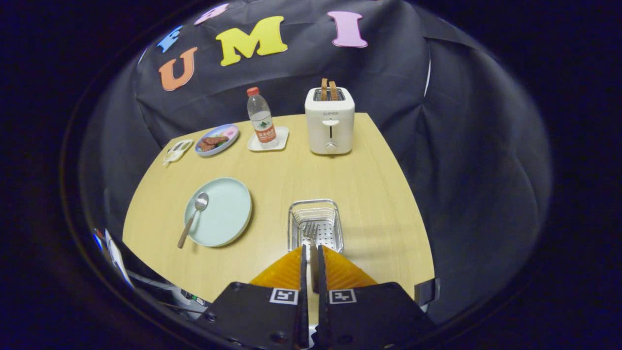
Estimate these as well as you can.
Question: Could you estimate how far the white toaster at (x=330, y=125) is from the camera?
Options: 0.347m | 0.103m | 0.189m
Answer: 0.347m

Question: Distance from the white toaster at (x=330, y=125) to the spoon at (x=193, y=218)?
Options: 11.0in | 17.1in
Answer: 17.1in

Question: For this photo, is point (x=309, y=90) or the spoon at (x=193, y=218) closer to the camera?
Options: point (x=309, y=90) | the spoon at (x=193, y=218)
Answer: the spoon at (x=193, y=218)

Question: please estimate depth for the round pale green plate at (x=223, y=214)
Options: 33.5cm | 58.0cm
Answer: 33.5cm

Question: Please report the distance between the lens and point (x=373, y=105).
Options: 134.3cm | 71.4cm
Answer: 71.4cm

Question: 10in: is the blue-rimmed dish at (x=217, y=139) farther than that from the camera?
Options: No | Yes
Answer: Yes

